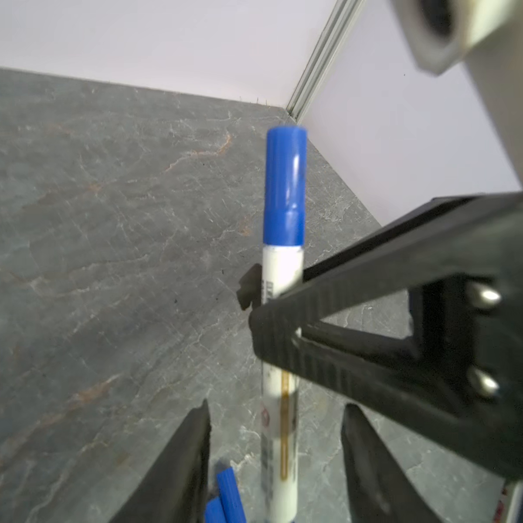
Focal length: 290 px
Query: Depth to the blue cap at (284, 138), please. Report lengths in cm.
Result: About 9.0 centimeters from the camera.
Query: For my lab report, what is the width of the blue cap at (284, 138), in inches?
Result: Just about 0.5 inches.
